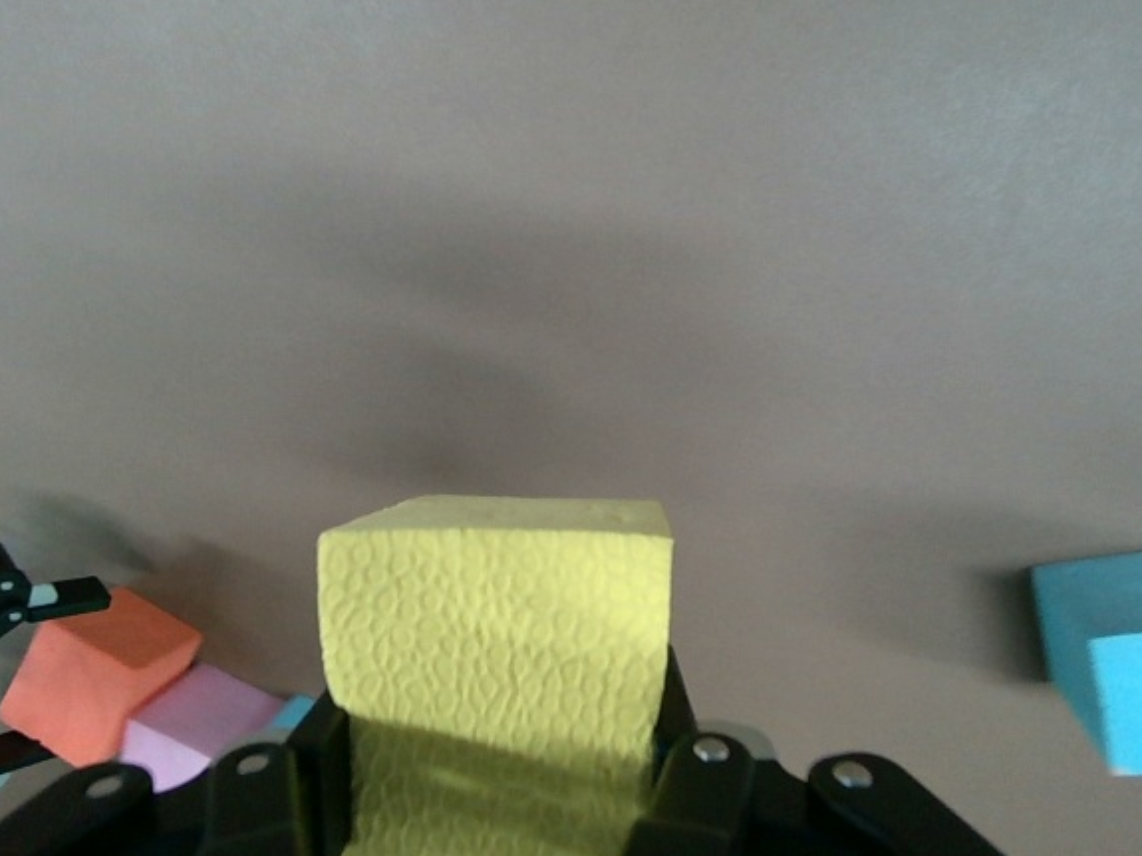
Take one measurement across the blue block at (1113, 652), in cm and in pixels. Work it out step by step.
Physical size ~ 8.2 cm
Edge pixels: (1113, 555), (1113, 769)
Apparent size = 769 - 555 = 214 px
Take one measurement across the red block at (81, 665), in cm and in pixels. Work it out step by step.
Physical size ~ 6.4 cm
Edge pixels: (35, 636), (141, 702)
Apparent size = sqrt((141 - 35)**2 + (702 - 636)**2) = 125 px
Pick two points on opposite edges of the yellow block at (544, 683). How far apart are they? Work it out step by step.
Physical size ~ 5.5 cm
Edge pixels: (328, 683), (662, 683)
Apparent size = 662 - 328 = 334 px
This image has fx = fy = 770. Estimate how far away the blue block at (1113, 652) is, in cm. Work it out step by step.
Depth = focal length * physical size / apparent size = 770 * 8.2 / 214 = 29.5 cm
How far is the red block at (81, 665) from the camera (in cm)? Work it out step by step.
Depth = focal length * physical size / apparent size = 770 * 6.4 / 125 = 39.4 cm
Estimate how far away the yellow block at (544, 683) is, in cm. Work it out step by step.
Depth = focal length * physical size / apparent size = 770 * 5.5 / 334 = 12.7 cm
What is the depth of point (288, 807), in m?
0.10
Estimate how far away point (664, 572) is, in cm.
12.3
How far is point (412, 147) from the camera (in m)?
0.34
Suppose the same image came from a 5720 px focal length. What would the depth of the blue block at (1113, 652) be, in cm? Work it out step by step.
Depth = focal length * physical size / apparent size = 5720 * 8.2 / 214 = 219.2 cm
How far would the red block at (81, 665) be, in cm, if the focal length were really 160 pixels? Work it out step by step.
Depth = focal length * physical size / apparent size = 160 * 6.4 / 125 = 8.2 cm
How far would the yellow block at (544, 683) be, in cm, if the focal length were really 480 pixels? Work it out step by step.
Depth = focal length * physical size / apparent size = 480 * 5.5 / 334 = 7.9 cm
